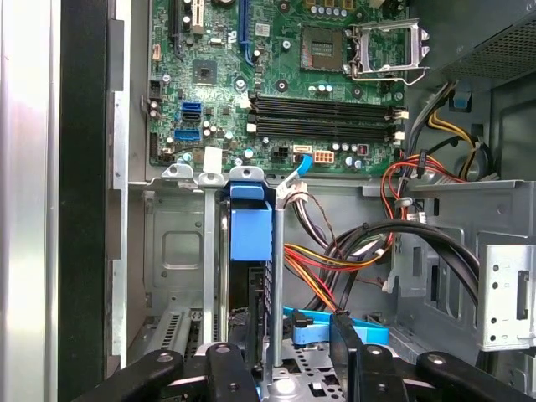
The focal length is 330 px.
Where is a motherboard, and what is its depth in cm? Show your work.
Location: (249, 81)
Edge pixels: (148, 87), (404, 87)
Size in pixels = 404 - 148 = 256 px
Real size: about 24.5 cm
Distance = focal length * real size / size in pixels = 330 * 24.5 / 256 = 31.6 cm
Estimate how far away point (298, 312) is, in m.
0.218
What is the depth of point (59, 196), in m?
0.141
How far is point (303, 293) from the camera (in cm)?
33.0
